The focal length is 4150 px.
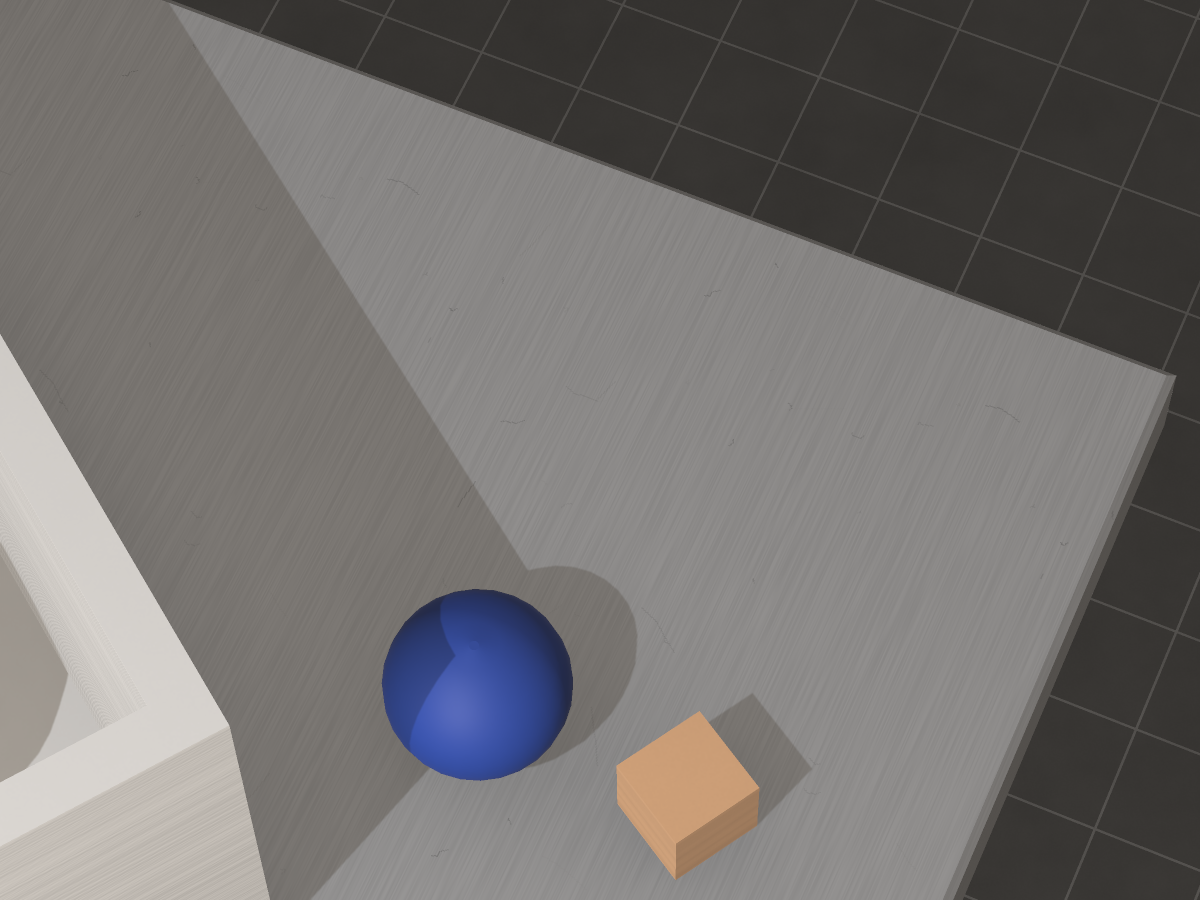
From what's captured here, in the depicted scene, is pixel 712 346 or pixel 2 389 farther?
pixel 712 346

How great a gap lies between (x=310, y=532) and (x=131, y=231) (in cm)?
9.3

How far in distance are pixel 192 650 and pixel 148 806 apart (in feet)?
0.426

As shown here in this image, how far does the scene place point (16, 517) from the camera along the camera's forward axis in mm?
883

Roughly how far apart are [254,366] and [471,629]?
0.112 meters

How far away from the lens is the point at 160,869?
0.859 metres

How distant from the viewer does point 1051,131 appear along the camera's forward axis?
209.0cm

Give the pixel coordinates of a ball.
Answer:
(477, 684)

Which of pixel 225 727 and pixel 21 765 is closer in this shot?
pixel 225 727

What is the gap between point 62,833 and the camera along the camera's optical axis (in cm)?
81.8

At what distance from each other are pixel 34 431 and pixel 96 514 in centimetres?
2.3

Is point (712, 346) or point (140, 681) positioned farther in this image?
point (712, 346)

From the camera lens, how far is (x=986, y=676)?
95.1cm

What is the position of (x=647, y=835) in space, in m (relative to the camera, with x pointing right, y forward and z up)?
(0.011, 0.930, -0.086)

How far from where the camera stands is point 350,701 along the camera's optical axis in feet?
3.118

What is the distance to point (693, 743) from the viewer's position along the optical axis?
920mm

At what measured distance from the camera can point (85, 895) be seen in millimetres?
849

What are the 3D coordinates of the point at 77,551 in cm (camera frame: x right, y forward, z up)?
(-10.5, 83.5, -2.0)
